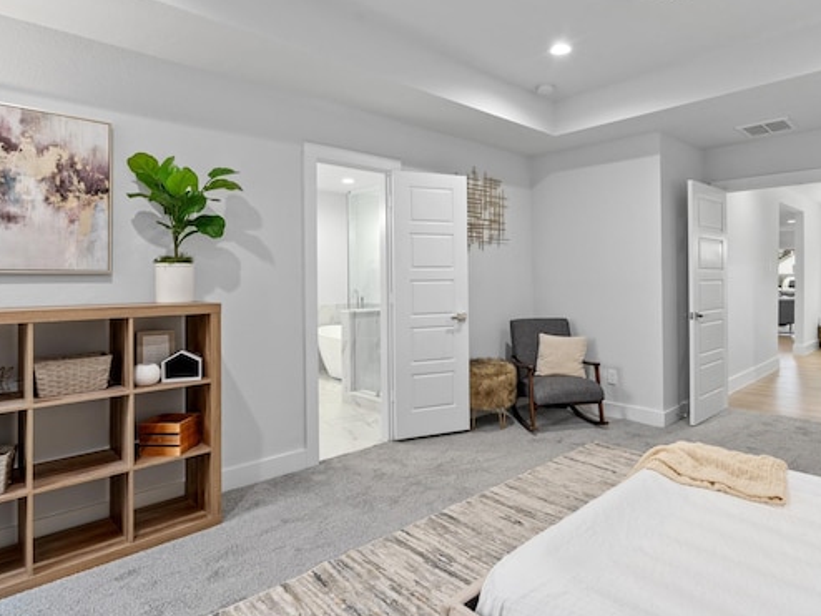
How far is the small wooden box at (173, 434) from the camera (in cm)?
257.2
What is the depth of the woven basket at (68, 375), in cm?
230.5
